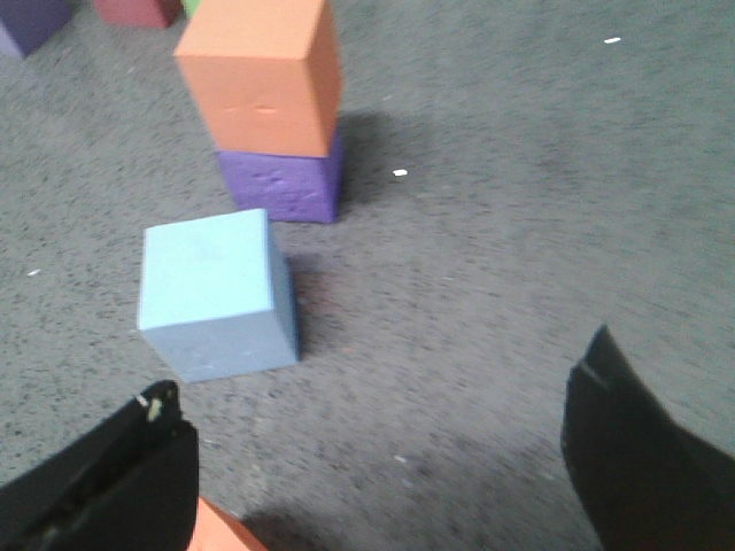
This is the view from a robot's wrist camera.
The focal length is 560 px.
Operator: how far to the big orange cube at (258, 62) from gripper tips in each direction
Robot: left 5.1 cm; up 6.5 cm; forward 17.0 cm
